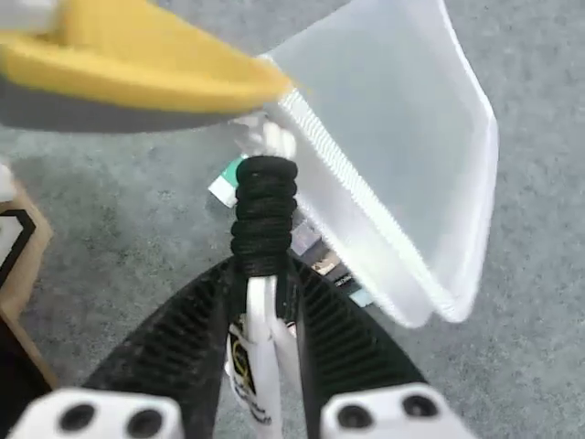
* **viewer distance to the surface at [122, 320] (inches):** 11.2
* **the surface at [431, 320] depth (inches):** 12.4
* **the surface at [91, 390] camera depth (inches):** 3.0
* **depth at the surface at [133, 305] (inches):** 11.2
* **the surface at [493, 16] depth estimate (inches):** 11.9
